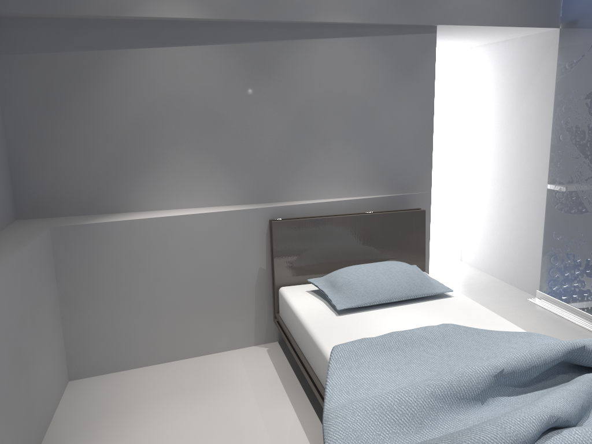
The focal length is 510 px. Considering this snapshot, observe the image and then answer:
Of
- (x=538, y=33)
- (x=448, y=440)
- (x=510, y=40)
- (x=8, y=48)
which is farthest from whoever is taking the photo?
(x=510, y=40)

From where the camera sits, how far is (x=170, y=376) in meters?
2.94

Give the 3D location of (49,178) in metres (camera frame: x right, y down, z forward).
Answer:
(-1.41, -0.25, 2.94)

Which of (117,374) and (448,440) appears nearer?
(448,440)

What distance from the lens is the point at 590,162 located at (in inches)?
134

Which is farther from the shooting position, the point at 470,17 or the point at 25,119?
the point at 470,17

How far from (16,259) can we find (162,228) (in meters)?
0.88

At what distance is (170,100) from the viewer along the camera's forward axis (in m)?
3.03

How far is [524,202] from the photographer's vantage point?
4088 millimetres

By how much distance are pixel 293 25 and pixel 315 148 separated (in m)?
0.76

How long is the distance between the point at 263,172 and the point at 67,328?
4.78 feet

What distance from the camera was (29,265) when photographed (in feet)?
7.76

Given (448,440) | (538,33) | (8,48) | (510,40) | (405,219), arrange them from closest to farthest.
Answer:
(448,440) → (8,48) → (405,219) → (538,33) → (510,40)

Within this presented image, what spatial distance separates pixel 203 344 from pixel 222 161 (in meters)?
1.14

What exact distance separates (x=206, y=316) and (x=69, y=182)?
112 cm

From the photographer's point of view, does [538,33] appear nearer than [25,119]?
No

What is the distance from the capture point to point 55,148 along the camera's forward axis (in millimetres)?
2916

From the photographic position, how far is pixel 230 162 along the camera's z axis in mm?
3187

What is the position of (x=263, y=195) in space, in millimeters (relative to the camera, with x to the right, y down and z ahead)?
(-205, -172, 3282)

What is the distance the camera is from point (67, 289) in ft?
9.25

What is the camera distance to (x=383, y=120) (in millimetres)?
3391

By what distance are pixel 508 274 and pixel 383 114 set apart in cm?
194

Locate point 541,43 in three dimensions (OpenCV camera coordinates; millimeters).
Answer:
(1807, -1313, 3776)
